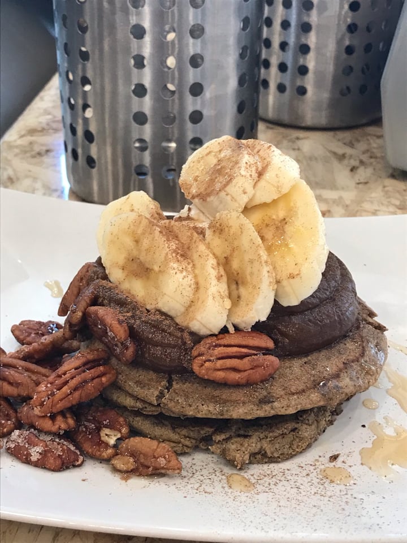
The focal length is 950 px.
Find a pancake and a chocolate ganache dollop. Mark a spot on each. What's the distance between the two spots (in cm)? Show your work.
Pancake: at (275, 392), depth ~ 35.3 cm
Chocolate ganache dollop: at (181, 341), depth ~ 35.6 cm
Difference across the image ~ 4.0 cm
Depth difference = 35.6 - 35.3 = 0.3 cm
Total distance = sqrt(difference across the image**2 + depth difference**2) = sqrt(4.0**2 + 0.3**2) = 4.0 cm
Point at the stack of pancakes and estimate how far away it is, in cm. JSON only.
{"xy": [262, 409], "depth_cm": 34.9}
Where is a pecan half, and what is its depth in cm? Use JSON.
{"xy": [235, 358], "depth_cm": 35.0}
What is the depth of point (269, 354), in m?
0.360
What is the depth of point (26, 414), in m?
0.360
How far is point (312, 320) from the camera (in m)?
0.366
